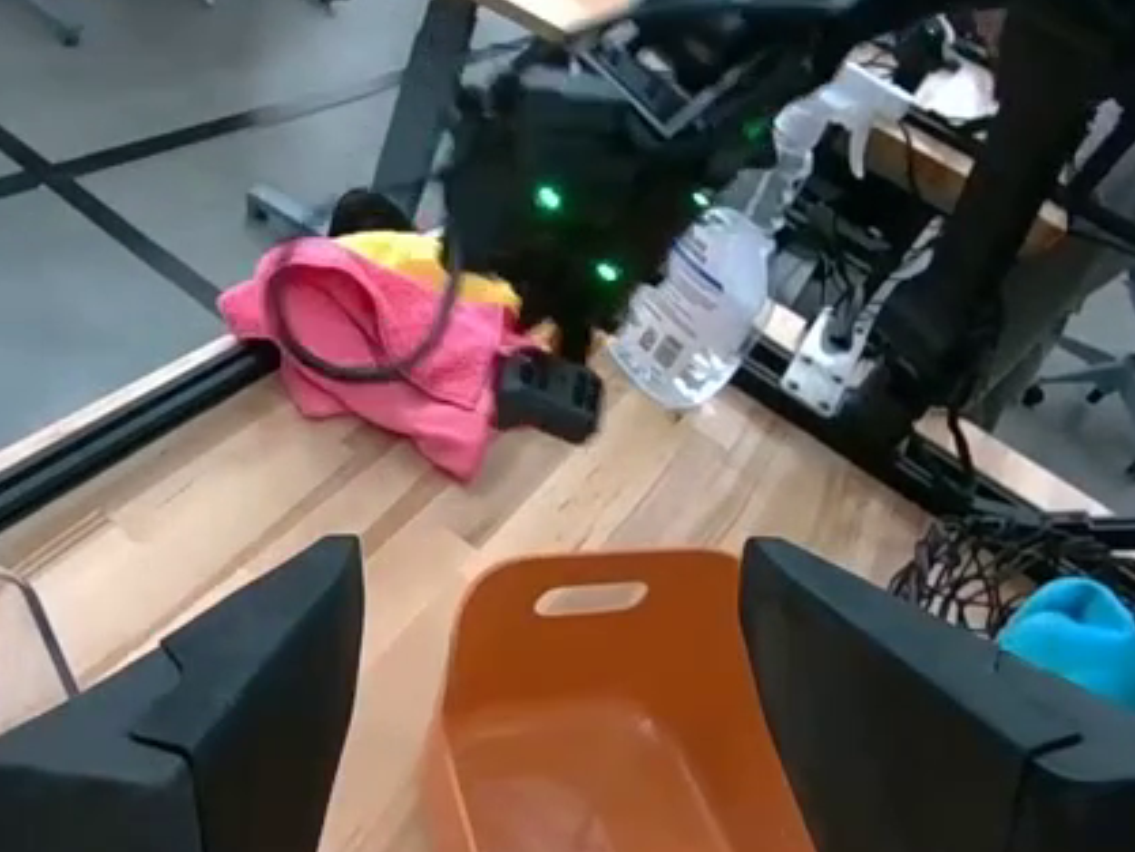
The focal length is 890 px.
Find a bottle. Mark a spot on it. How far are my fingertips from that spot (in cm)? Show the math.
Where the fingertips would meet: pixel (564, 583), depth: about 11.0 cm
Bottle: pixel (679, 349), depth: about 69.6 cm
Ahead = object depth - fingertip depth = 69.6 - 11.0 = 58.6 cm
Right of the fingertips: about 14.5 cm
Down from the fingertips: about -8.1 cm
Total distance = sqrt(ahead^2 + right^2 + down^2) = sqrt(58.6^2 + 14.5^2 + (-8.1)^2) = 60.9 cm
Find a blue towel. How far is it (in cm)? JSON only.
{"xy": [1071, 635], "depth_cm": 47.8}
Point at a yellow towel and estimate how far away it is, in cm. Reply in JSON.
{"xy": [401, 249], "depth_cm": 66.8}
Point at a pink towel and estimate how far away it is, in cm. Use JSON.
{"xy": [357, 308], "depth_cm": 58.8}
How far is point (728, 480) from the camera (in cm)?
67.5
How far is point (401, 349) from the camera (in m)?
0.609
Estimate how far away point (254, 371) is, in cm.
58.6
